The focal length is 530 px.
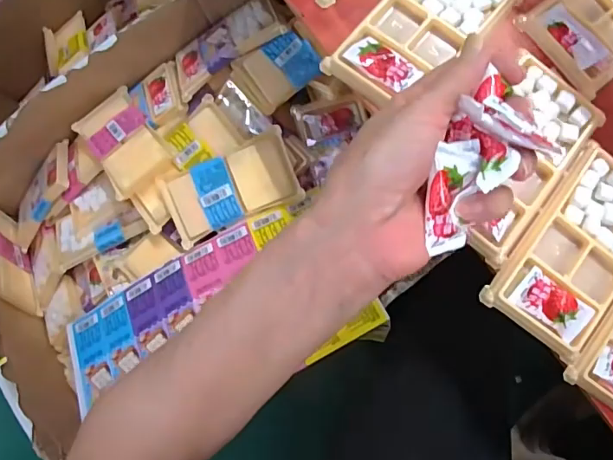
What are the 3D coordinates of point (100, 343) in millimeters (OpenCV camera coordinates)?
(-233, 119, 548)

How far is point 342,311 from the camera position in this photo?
0.850 ft

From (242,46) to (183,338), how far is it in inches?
13.98

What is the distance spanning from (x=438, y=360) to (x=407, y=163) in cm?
30.7

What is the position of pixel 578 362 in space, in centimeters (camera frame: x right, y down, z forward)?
(17.7, 9.0, 31.3)

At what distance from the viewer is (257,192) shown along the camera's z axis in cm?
54.2

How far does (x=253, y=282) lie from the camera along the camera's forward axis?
10.29 inches

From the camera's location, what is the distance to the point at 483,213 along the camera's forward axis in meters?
0.26

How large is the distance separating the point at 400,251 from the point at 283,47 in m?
0.36

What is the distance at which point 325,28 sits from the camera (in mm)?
361

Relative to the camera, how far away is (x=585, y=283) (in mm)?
328

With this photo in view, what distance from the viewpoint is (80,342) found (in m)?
0.56

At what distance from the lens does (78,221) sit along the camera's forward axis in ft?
2.01

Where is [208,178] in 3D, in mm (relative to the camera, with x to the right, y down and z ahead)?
(-102, -52, 540)

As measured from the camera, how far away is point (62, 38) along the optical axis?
844 mm
